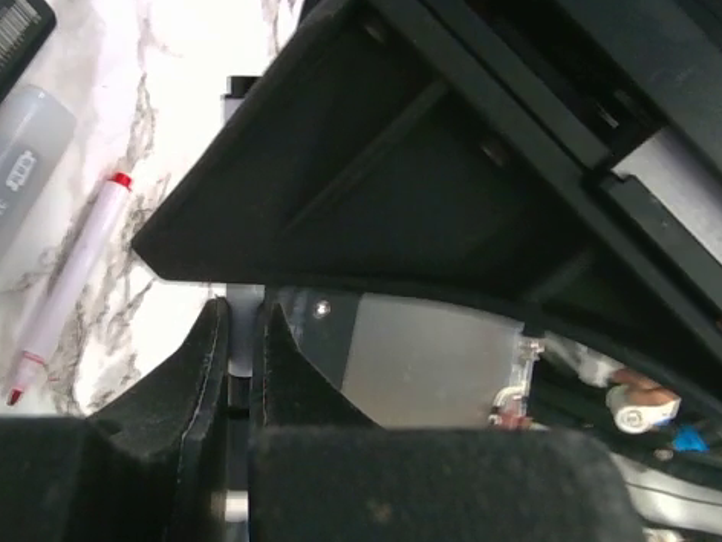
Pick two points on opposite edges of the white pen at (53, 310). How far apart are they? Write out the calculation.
Actual span ≈ 8.7 cm
Edge pixels: (8, 404), (120, 174)
Span in the image = √((120 − 8)² + (404 − 174)²) = 256 px
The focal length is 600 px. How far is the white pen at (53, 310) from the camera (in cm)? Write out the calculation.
Depth = focal length × actual span / span in the image = 600 × 8.7 / 256 = 20.4 cm
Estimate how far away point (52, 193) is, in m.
0.207
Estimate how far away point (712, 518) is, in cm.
88.2
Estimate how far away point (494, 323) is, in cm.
61.5
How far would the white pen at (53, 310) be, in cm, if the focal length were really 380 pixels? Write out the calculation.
Depth = focal length × actual span / span in the image = 380 × 8.7 / 256 = 12.9 cm
